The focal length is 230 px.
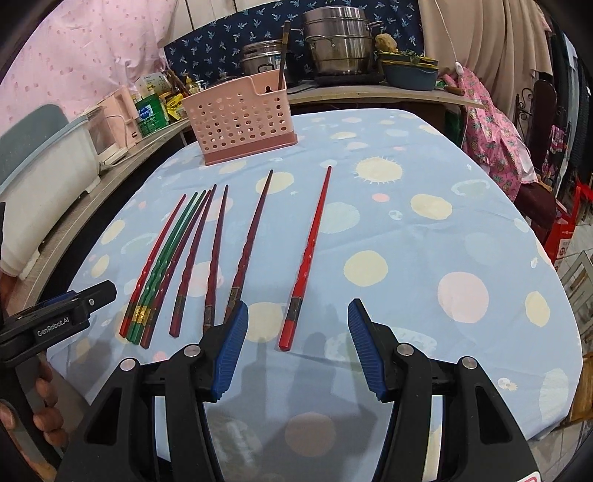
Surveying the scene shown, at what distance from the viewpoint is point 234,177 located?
0.335 m

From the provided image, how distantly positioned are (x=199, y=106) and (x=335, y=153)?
10.06 inches

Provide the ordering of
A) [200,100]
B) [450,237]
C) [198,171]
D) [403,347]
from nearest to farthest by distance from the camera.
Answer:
[403,347], [450,237], [200,100], [198,171]

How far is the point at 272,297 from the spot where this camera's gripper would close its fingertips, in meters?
0.052

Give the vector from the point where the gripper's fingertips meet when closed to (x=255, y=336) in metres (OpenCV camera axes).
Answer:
(-0.032, 0.026, 0.026)

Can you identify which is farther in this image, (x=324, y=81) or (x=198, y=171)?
(x=324, y=81)

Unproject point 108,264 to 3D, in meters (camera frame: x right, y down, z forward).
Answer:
(-0.284, 0.023, 0.257)

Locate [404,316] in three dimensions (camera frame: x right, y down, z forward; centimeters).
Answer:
(7.3, 4.6, 14.3)

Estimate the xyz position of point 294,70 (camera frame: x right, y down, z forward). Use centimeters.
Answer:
(-1.7, -82.1, 82.0)

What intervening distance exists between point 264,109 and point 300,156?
0.365 feet

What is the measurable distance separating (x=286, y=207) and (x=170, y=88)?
136.2 centimetres

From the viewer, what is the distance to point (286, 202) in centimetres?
26.0

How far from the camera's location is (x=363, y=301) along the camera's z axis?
6.22 inches

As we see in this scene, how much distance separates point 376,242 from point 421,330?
8.7cm

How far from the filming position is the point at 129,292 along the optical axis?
21.0 cm

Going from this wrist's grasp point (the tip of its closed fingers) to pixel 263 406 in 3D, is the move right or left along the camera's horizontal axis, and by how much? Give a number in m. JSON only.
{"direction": "left", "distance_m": 0.023}

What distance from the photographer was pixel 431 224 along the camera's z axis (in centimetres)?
19.3

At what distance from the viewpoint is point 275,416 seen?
11.3 cm

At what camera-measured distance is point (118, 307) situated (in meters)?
0.197

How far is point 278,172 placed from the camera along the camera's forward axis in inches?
12.37

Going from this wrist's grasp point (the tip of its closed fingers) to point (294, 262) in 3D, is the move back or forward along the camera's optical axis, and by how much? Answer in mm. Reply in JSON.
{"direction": "forward", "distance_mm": 67}

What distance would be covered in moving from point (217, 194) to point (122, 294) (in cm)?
19.0

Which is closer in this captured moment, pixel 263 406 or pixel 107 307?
pixel 263 406

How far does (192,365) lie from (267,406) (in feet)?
0.260

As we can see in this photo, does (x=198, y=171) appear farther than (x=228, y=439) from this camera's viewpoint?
Yes

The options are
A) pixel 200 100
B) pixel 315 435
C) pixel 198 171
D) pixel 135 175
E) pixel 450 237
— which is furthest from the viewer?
pixel 135 175

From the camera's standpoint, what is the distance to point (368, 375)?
0.250 feet
